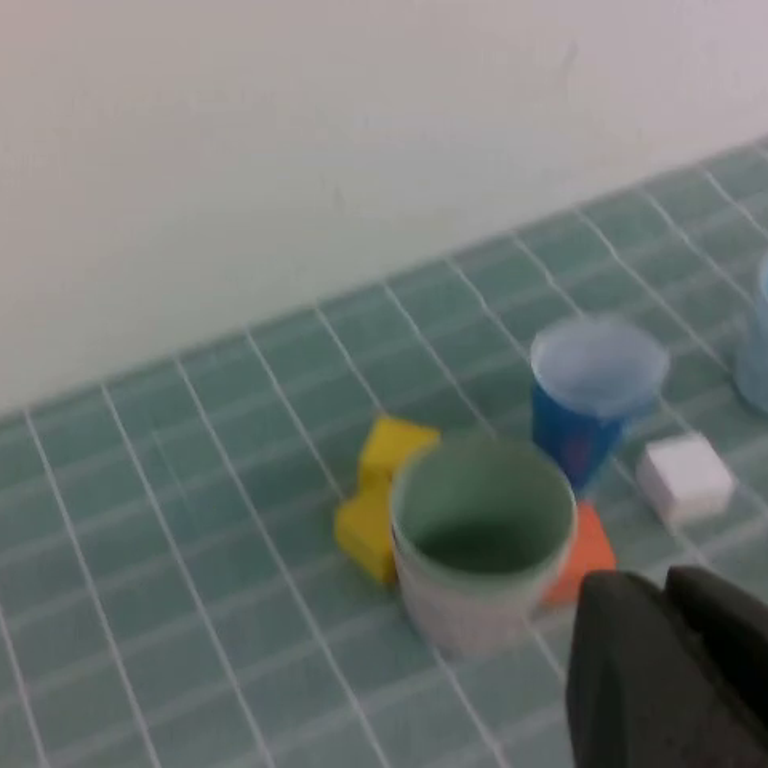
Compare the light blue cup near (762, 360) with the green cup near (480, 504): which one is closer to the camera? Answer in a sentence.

Of the light blue cup near (762, 360) and the green cup near (480, 504), the lower depth value goes to the green cup.

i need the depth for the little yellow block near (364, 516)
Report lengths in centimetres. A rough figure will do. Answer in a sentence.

Relative to the camera, the little yellow block near (364, 516) sits at a depth of 51 centimetres.

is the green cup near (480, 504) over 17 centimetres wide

no

